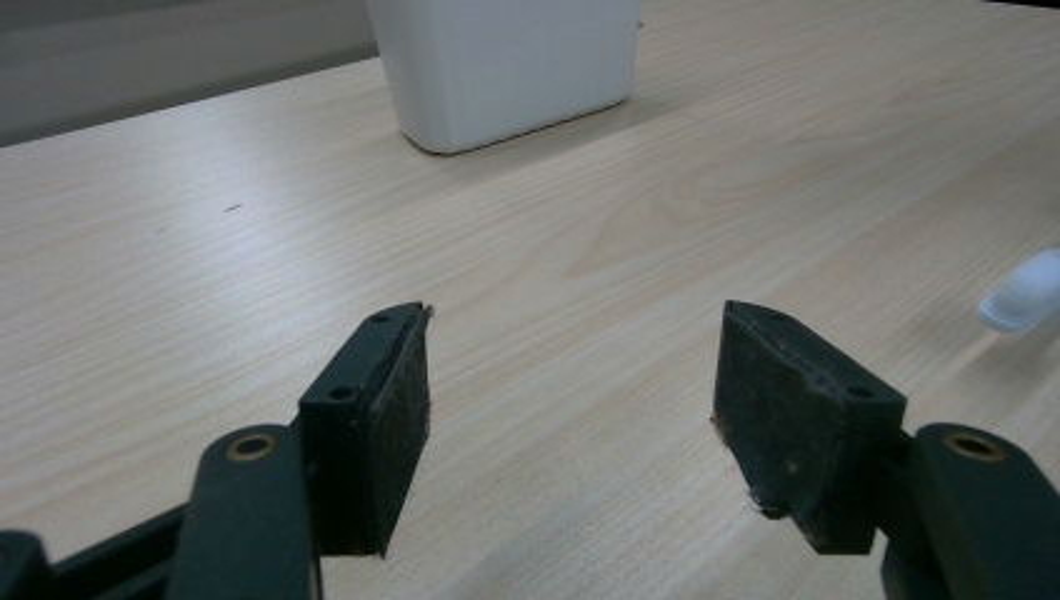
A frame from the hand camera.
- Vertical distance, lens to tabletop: 0.126 meters
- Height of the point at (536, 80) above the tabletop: 0.030 meters
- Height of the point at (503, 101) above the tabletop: 0.024 meters
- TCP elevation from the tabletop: 0.047 meters
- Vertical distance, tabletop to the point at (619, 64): 0.027 meters
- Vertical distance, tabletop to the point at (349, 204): 0.000 meters
